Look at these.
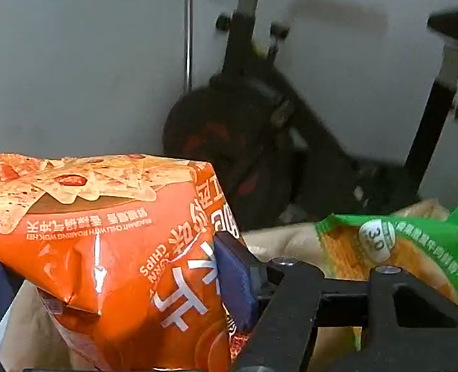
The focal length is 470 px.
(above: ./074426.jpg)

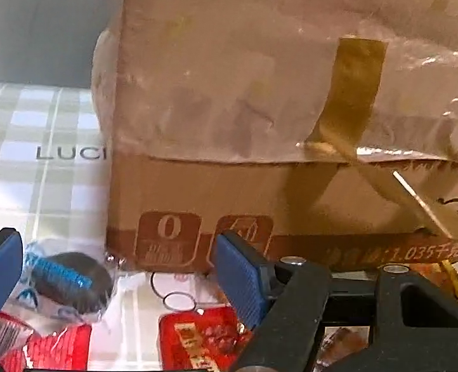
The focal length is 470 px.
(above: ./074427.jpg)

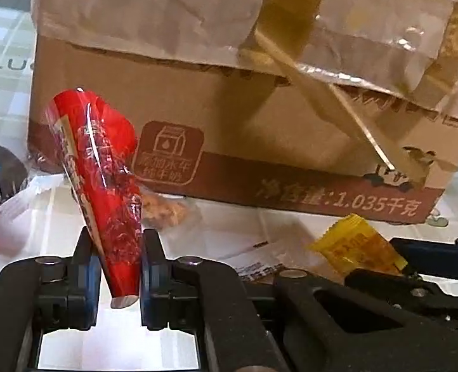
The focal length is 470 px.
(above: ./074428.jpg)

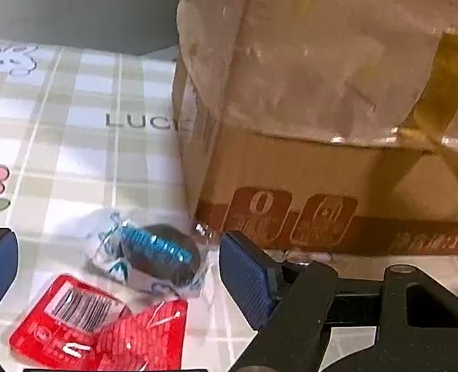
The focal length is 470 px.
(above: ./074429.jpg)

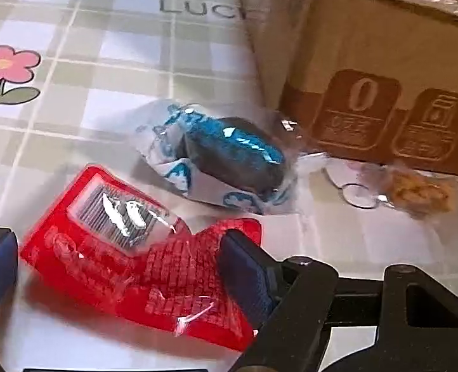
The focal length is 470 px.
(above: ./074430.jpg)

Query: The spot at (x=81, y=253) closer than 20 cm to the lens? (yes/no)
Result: Yes.
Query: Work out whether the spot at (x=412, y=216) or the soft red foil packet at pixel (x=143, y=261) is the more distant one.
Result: spot at (x=412, y=216)
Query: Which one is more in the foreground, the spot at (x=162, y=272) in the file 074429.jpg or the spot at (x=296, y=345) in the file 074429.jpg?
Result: spot at (x=296, y=345) in the file 074429.jpg
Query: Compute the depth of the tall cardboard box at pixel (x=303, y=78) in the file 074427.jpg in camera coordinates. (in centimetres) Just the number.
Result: 22.7
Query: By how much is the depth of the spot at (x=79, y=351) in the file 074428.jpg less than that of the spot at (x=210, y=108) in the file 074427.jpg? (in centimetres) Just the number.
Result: 3.7
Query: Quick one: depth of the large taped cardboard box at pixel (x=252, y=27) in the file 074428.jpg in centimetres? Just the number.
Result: 22.1
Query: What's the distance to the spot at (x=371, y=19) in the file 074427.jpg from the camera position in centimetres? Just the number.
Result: 21.5
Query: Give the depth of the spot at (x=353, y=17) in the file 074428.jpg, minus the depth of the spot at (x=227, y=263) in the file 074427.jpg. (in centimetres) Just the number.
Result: 9.3
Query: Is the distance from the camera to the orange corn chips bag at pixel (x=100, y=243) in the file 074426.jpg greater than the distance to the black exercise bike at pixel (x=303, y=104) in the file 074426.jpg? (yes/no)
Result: No.
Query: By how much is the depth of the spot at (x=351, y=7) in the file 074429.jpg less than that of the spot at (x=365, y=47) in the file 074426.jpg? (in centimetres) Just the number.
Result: 113.6
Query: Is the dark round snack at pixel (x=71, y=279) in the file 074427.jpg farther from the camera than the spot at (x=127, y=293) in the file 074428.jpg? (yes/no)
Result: Yes.
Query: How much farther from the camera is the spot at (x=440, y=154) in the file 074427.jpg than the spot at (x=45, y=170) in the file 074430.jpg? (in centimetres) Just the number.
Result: 8.8
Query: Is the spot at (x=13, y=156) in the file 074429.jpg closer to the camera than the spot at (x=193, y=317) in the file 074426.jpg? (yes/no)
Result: No.
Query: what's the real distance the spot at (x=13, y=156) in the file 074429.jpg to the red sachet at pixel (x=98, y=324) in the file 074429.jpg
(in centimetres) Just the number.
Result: 15.2
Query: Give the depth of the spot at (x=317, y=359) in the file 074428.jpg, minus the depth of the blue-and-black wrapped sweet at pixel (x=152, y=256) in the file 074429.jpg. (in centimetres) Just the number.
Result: -16.2
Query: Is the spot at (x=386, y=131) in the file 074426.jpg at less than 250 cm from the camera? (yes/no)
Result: Yes.
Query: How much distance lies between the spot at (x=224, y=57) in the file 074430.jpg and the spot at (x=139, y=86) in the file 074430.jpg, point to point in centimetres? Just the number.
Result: 6.2
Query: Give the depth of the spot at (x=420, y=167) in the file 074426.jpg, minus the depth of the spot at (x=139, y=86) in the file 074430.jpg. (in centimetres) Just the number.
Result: 89.2
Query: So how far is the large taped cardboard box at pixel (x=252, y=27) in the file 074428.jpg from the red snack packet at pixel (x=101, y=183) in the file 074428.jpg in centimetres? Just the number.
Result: 12.9
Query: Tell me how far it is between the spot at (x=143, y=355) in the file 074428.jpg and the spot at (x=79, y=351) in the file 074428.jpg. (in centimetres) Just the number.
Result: 2.8
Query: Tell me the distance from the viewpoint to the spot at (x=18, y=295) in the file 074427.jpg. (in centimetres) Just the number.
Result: 24.3
